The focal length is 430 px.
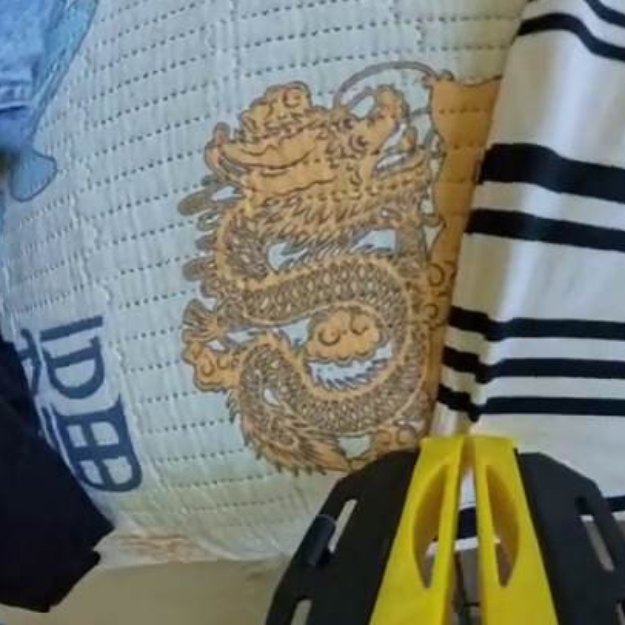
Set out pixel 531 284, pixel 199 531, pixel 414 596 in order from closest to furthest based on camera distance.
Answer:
pixel 414 596
pixel 531 284
pixel 199 531

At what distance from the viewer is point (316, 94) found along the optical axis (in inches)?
7.09

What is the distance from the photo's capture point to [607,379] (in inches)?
6.55

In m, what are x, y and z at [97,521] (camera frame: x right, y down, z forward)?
(-0.130, 0.104, 0.222)

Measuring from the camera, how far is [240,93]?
0.606 feet

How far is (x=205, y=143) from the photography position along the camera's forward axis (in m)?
0.19

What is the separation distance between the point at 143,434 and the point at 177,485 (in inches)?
1.21

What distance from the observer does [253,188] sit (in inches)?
7.47

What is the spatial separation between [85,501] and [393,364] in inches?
7.31

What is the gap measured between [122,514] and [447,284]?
21.1 centimetres

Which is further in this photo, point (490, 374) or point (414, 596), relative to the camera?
point (490, 374)

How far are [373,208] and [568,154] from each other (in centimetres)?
8.4

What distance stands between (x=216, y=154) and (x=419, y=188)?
88 millimetres

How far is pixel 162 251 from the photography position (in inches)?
7.84

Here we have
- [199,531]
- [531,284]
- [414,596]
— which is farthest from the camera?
[199,531]

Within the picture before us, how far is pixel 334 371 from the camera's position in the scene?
0.630 ft

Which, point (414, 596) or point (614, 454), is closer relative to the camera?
point (414, 596)

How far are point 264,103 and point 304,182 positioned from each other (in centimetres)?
4.0

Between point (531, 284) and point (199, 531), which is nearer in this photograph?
point (531, 284)

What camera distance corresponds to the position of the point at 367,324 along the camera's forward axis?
0.19 m

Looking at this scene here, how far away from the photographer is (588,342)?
0.17m

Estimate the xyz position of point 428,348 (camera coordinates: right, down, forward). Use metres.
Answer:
(0.050, 0.015, 0.184)

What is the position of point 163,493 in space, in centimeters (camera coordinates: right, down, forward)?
(-8.3, 8.7, 21.5)
